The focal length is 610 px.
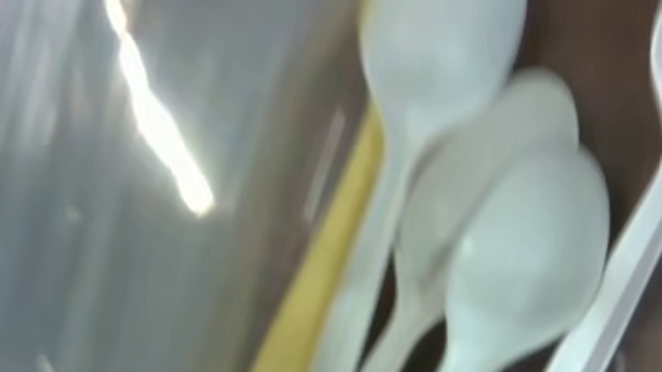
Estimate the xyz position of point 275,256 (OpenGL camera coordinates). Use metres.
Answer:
(-0.017, -0.021, -0.179)

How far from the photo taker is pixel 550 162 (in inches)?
6.09

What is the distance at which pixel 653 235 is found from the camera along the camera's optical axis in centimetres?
15.0

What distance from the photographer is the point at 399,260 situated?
164mm

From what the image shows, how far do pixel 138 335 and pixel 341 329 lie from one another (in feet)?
0.23

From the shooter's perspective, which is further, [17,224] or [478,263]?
[17,224]

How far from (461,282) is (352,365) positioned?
0.04m

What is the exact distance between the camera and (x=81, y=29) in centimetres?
20.8

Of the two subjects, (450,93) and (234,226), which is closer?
(450,93)

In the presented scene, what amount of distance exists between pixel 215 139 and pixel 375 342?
0.256 feet

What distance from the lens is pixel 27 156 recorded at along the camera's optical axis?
8.31 inches

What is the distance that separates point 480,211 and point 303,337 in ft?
0.19

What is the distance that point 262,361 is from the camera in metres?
0.17

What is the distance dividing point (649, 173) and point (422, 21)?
0.07m

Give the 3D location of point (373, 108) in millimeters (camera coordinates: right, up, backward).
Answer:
(11, 20, -166)

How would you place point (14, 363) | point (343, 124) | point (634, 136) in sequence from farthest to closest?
point (14, 363), point (343, 124), point (634, 136)

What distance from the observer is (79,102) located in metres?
0.21

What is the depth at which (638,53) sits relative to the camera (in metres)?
0.15

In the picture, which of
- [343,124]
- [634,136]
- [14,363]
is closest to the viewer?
[634,136]

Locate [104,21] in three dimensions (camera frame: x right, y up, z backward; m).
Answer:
(-0.076, 0.055, -0.206)

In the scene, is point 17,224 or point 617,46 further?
point 17,224

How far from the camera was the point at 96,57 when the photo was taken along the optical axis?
0.20 m
